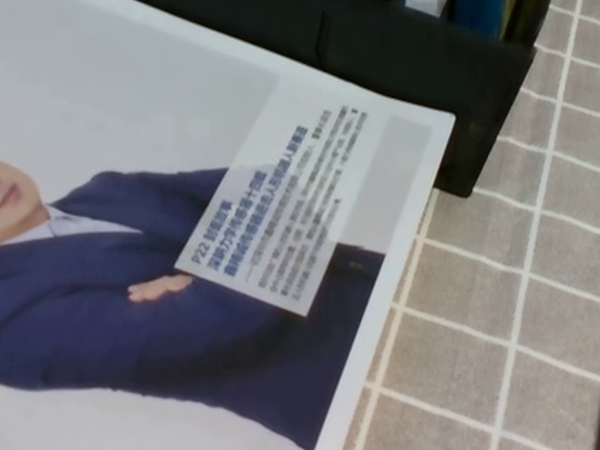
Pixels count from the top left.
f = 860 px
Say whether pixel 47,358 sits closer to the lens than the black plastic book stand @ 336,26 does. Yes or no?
Yes.
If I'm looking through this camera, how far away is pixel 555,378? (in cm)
It's 35.5cm away.
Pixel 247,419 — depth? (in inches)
Somewhere near 11.2in.
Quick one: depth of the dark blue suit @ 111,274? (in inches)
12.2in.
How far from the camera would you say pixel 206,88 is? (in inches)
Around 14.3in.
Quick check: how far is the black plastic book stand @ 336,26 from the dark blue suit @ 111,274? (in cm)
13.6cm
